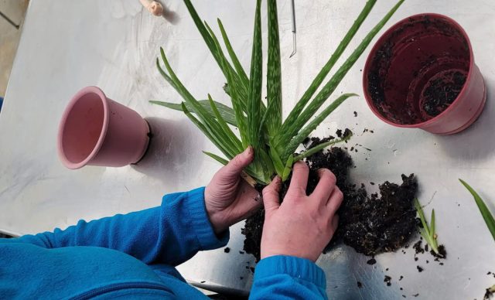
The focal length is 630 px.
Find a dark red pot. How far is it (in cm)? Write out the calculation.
Location: (425, 76)
Edges: (381, 36), (474, 120)
Size in pixels = sqrt((474 - 381)^2 + (120 - 36)^2) = 125 px
Real size: about 17.8 cm
Depth = focal length * real size / size in pixels = 630 * 17.8 / 125 = 89.7 cm
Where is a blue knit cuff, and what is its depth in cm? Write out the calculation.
Location: (291, 269)
Edges: (257, 264), (324, 274)
Size in pixels = sqrt((324 - 257)^2 + (274 - 264)^2) = 68 px
Real size: about 8.8 cm
Depth = focal length * real size / size in pixels = 630 * 8.8 / 68 = 81.5 cm
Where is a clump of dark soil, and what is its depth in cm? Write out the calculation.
Location: (355, 209)
Edges: (250, 217), (415, 211)
Size in pixels = sqrt((415 - 250)^2 + (217 - 211)^2) = 165 px
Real size: about 23.9 cm
Depth = focal length * real size / size in pixels = 630 * 23.9 / 165 = 91.3 cm
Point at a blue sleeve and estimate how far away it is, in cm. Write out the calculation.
Location: (145, 231)
Edges: (11, 242), (227, 231)
Size in pixels = sqrt((227 - 11)^2 + (242 - 231)^2) = 216 px
Real size: about 33.5 cm
Depth = focal length * real size / size in pixels = 630 * 33.5 / 216 = 97.7 cm
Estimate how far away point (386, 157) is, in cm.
95.5
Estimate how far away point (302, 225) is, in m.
0.846
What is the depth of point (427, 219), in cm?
89.8
